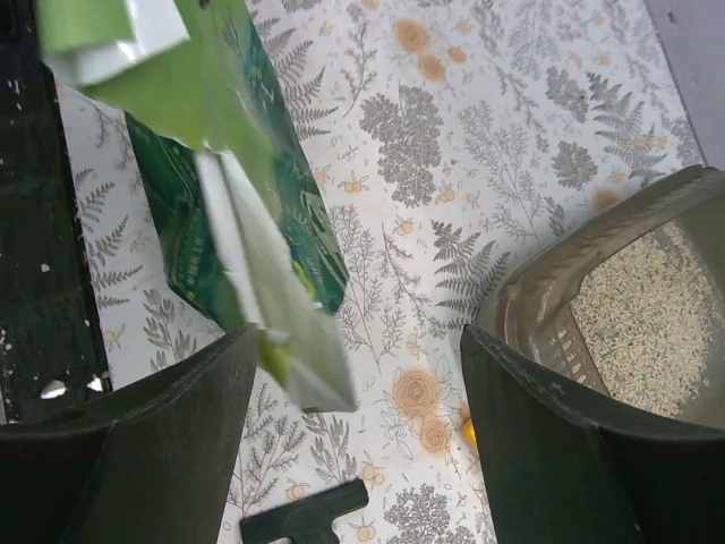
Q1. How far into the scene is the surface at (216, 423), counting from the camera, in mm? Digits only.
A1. 110

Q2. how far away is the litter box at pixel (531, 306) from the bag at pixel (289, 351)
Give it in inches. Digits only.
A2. 9.4

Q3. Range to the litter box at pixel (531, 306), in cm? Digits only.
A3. 34.7

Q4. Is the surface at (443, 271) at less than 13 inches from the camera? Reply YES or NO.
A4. NO

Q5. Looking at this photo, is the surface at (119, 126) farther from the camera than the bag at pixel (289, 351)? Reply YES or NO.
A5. YES

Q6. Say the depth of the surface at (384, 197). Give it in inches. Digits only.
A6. 16.7

